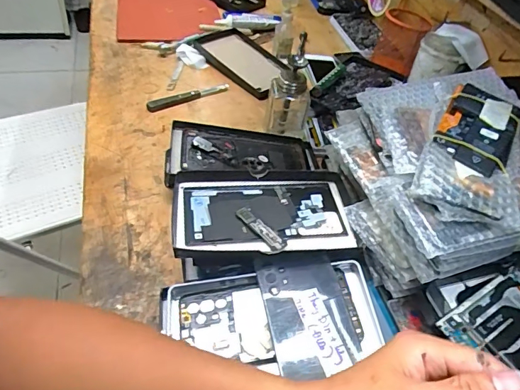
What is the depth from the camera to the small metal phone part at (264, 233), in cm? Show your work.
Edge pixels: (240, 208), (282, 251)
Physical size across the line of sight ~ 5.9 cm
Size in pixels = sqrt((282 - 240)**2 + (251 - 208)**2) = 60 px
Focal length ~ 430 px
Depth = focal length * physical size / size in pixels = 430 * 5.9 / 60 = 42.3 cm
